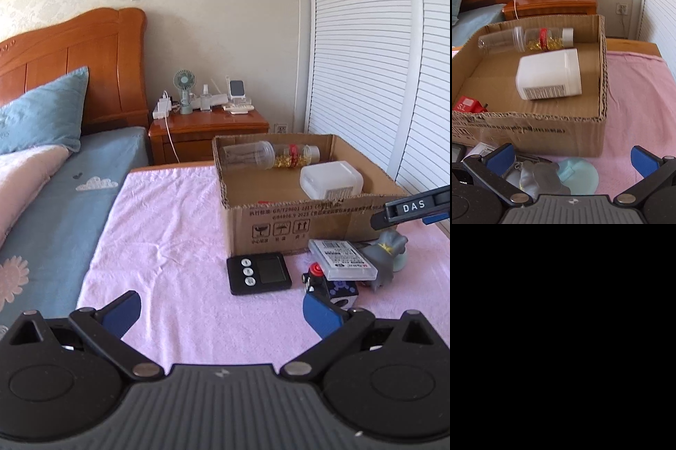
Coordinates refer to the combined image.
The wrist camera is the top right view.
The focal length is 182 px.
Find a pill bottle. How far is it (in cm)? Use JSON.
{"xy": [548, 39], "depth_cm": 31.2}
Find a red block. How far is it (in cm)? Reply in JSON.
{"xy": [469, 104], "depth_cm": 22.0}
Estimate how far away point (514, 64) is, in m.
0.32
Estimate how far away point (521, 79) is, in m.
0.22
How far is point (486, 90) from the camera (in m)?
0.27
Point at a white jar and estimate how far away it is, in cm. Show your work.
Location: (550, 77)
Edge pixels: (515, 79), (579, 71)
Span in the image = sqrt((579 - 515)**2 + (79 - 71)**2) = 64 px
Actual span ~ 8.3 cm
Depth = focal length * actual span / span in the image = 182 * 8.3 / 64 = 23.6 cm
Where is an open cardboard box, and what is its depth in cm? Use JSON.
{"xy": [521, 131], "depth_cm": 17.1}
